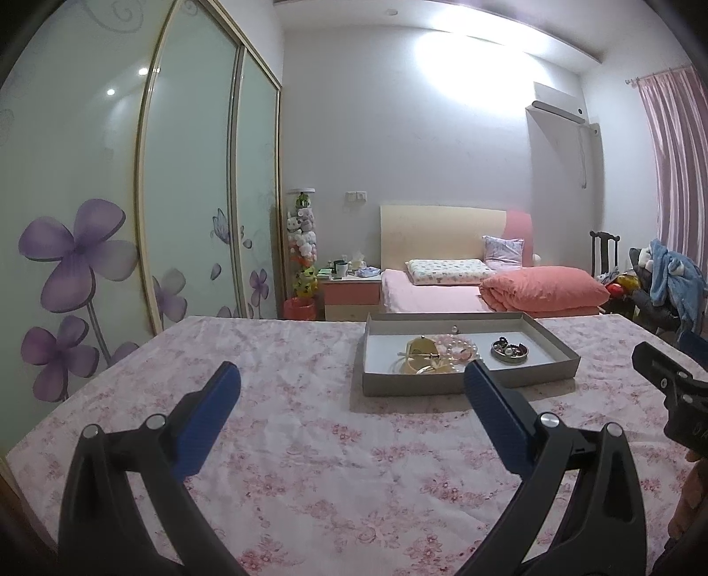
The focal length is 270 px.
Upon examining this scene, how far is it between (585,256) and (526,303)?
2.11 meters

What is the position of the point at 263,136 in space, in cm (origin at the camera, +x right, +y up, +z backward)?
(-70.9, 119.5, -181.1)

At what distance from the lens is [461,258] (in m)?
2.24

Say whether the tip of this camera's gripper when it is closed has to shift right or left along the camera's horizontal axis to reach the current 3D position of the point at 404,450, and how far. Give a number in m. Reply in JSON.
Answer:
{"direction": "right", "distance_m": 0.050}

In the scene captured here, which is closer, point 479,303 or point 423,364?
point 423,364

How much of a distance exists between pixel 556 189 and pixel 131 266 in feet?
10.80

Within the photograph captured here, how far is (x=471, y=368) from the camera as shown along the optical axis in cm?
10.3

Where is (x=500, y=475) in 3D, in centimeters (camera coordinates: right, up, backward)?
(13.3, -16.9, -17.7)

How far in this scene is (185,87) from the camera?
806 mm

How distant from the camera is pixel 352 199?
2255 millimetres

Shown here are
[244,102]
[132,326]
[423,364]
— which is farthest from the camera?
[244,102]

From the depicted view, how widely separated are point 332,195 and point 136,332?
75.29 inches

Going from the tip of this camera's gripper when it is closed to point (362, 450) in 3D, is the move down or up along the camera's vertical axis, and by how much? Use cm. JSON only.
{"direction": "down", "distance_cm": 12.1}

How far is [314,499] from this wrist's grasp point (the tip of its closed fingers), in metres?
0.15

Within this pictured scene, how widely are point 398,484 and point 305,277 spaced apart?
2069 millimetres

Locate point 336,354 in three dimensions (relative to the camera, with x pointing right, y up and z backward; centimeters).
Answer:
(-2.8, -10.3, -42.3)

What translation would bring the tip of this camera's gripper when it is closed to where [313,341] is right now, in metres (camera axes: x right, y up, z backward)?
(-0.071, -0.057, -0.343)

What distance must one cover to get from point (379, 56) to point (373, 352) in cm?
275.1

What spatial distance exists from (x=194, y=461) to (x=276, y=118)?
8.504 feet

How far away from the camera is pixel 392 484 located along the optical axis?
0.19 meters

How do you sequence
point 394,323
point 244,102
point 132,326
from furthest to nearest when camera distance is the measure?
point 244,102 > point 132,326 > point 394,323

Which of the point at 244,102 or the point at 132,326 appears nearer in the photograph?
the point at 132,326

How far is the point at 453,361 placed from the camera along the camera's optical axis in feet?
1.26

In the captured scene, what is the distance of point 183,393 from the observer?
298mm

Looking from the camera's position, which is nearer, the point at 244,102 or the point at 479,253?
the point at 244,102

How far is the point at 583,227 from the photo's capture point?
7.019ft

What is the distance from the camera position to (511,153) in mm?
2047
